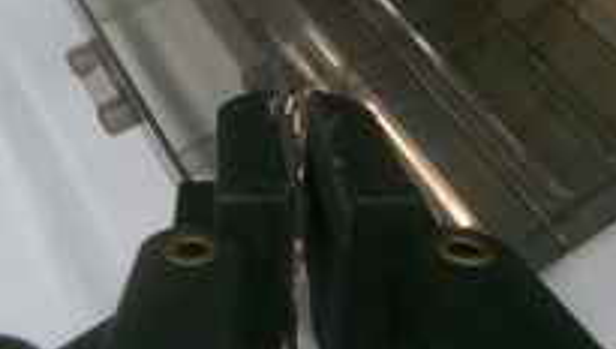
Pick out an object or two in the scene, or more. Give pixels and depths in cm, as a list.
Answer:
- small handle (100, 85): 19.9 cm

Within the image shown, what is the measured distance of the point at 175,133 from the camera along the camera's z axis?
289 mm

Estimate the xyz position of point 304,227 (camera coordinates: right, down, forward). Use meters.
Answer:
(-0.001, 0.007, 0.087)

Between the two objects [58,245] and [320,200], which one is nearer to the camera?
[320,200]

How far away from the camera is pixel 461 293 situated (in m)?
0.07

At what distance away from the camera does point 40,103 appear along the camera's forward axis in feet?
0.94

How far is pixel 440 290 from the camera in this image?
0.218 ft

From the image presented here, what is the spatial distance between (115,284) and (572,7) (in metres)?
0.21

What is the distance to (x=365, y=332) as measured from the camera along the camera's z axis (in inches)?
3.08

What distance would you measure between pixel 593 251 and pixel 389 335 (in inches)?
9.28

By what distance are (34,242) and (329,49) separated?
0.468 feet

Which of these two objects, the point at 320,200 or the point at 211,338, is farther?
the point at 320,200

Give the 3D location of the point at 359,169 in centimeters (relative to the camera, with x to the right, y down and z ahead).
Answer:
(0.6, -0.1, 7.9)

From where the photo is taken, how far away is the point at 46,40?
302 mm

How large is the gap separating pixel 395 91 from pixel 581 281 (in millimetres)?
131

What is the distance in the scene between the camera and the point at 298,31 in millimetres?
233

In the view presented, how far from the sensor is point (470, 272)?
6.9 centimetres
